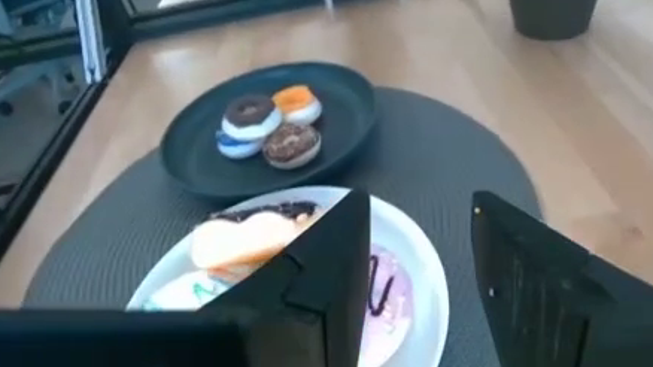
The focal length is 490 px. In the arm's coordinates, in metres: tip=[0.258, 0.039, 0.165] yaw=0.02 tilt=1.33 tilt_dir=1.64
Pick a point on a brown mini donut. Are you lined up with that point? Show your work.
Brown mini donut: at (292, 143)
Where the gripper would land, going straight down: below the image
Gap right in the image ≈ -0.111 m
Gap up in the image ≈ 0.252 m
Image right, in the arm's axes = (cos(yaw), sin(yaw)) = (cos(0.02), sin(0.02)) = (1.000, 0.020)
Image up, in the arm's axes = (-sin(yaw), cos(yaw)) = (-0.020, 1.000)
Move = gap right × image right + gap up × image up = -0.111 × (1.000, 0.020) + 0.252 × (-0.020, 1.000) = (-0.116, 0.250) m
Target = tip + move = (0.258, 0.039) + (-0.116, 0.250) = (0.142, 0.289) m
Distance to move = √((-0.116)² + 0.250²) = 0.276 m
Lined up (within 0.02 m)? 0.276 ≥ 0.02, so no
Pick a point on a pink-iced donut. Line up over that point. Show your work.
Pink-iced donut: at (383, 297)
Where the gripper would land, going straight down: below the image
Gap right in the image ≈ -0.033 m
Gap up in the image ≈ 0.087 m
Image right, in the arm's axes = (cos(yaw), sin(yaw)) = (cos(0.02), sin(0.02)) = (1.000, 0.020)
Image up, in the arm's axes = (-sin(yaw), cos(yaw)) = (-0.020, 1.000)
Move = gap right × image right + gap up × image up = -0.033 × (1.000, 0.020) + 0.087 × (-0.020, 1.000) = (-0.035, 0.086) m
Target = tip + move = (0.258, 0.039) + (-0.035, 0.086) = (0.223, 0.125) m
Distance to move = √((-0.035)² + 0.086²) = 0.093 m
Lined up before moving (within 0.02 m)? 0.093 ≥ 0.02, so no
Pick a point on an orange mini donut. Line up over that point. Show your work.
Orange mini donut: at (294, 100)
Where the gripper would land, going straight down: below the image
Gap right in the image ≈ -0.115 m
Gap up in the image ≈ 0.307 m
Image right, in the arm's axes = (cos(yaw), sin(yaw)) = (cos(0.02), sin(0.02)) = (1.000, 0.020)
Image up, in the arm's axes = (-sin(yaw), cos(yaw)) = (-0.020, 1.000)
Move = gap right × image right + gap up × image up = -0.115 × (1.000, 0.020) + 0.307 × (-0.020, 1.000) = (-0.121, 0.305) m
Target = tip + move = (0.258, 0.039) + (-0.121, 0.305) = (0.137, 0.344) m
Distance to move = √((-0.121)² + 0.305²) = 0.328 m
Lined up before moving (within 0.02 m)? 0.328 ≥ 0.02, so no
